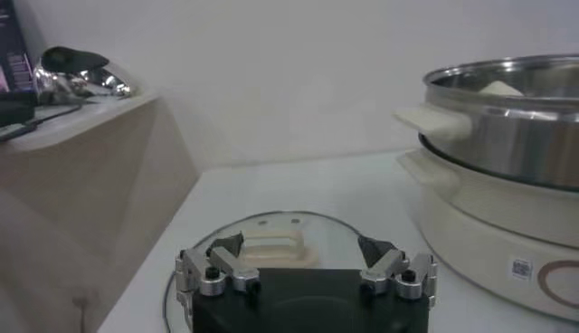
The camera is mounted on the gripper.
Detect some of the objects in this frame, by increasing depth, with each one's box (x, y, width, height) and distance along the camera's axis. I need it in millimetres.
- shiny silver object: [423, 54, 156, 137]; 240 mm
- white electric cooker: [399, 148, 180, 173]; 280 mm
- glass pot lid: [164, 212, 202, 121]; 388 mm
- black cable: [0, 124, 37, 19]; 400 mm
- shiny silver object: [33, 62, 102, 43]; 604 mm

